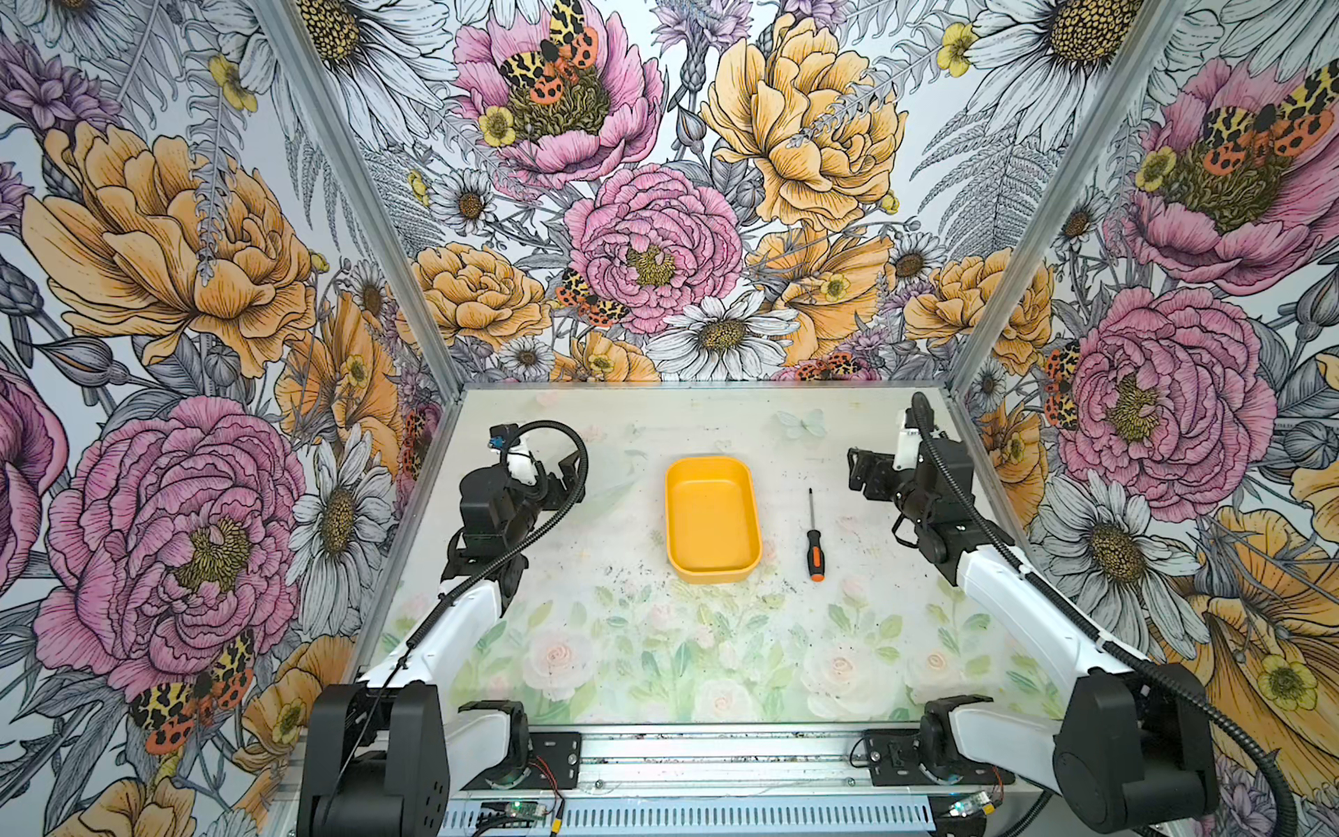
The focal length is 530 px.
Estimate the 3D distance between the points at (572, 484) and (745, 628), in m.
0.381
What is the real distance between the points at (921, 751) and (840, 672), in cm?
14.5
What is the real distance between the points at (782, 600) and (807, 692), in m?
0.147
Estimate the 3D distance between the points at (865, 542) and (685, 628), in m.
0.371
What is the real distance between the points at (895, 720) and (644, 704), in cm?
37.8
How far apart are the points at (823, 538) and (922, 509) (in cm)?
33.0
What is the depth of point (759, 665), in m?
0.843
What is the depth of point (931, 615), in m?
0.899
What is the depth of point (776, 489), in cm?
106.6
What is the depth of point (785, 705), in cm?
80.5
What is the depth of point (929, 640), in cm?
87.0
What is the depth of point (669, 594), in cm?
91.6
